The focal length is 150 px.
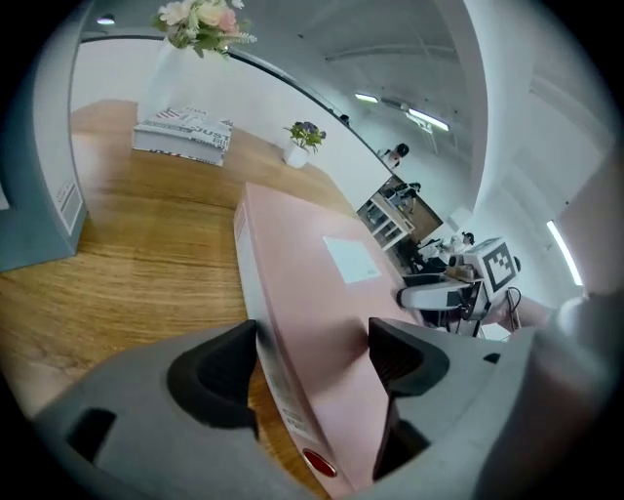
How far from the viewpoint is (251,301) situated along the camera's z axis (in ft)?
0.314

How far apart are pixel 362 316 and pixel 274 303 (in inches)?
2.71

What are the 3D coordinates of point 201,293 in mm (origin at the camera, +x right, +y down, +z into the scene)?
(-91, 38, 104)

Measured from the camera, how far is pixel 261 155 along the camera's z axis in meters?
0.361

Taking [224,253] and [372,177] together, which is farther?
[372,177]

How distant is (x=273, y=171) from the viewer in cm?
33.7

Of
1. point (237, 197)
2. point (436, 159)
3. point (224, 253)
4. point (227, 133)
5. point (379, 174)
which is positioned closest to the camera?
point (224, 253)

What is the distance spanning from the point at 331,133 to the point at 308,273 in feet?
2.206

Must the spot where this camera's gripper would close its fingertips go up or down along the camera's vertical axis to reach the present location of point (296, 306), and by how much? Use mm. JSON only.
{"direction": "up", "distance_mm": 18}

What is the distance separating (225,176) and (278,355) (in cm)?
26.5

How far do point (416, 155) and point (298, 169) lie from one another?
16.520ft

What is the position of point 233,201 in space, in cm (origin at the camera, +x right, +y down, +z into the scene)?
(-11.0, -6.6, 19.2)

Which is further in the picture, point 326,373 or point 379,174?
point 379,174

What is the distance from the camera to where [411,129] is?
3.328 m

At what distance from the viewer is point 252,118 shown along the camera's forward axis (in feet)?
1.311

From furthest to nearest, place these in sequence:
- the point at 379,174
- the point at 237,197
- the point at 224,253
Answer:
the point at 379,174, the point at 237,197, the point at 224,253

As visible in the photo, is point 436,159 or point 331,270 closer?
point 331,270

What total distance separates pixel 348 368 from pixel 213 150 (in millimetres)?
328

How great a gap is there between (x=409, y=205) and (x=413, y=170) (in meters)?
1.131

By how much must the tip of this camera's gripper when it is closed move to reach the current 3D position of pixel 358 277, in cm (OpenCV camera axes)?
(3.4, -2.7, 1.3)

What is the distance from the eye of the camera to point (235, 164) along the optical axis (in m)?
0.257

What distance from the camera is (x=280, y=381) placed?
6.5cm

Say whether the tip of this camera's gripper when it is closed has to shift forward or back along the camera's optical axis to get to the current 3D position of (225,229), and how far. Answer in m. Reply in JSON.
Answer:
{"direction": "forward", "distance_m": 0.047}

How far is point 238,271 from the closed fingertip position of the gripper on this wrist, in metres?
0.089

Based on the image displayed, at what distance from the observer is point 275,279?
0.088 m

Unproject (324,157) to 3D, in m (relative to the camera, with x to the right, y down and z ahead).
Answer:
(0.065, -0.424, 0.627)

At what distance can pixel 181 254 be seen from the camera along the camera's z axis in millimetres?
110
